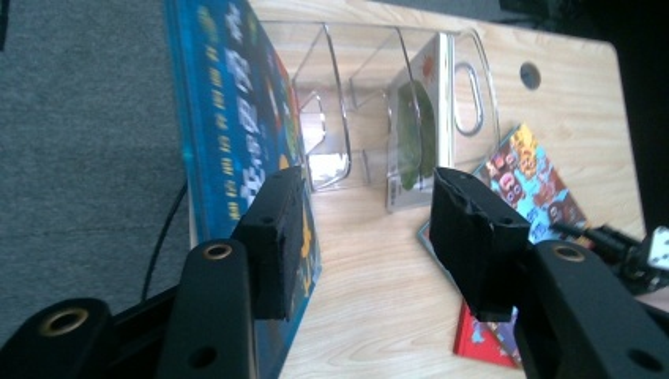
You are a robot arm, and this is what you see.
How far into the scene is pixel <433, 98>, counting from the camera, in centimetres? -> Close to 34.9 centimetres.
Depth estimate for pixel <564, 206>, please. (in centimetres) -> About 55.1 centimetres.
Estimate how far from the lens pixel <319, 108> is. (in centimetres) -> The depth is 43.8 centimetres.
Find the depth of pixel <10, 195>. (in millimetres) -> Looks like 817 millimetres.
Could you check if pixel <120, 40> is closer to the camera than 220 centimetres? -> yes
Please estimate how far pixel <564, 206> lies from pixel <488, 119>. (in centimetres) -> Around 30.8 centimetres, point to point.
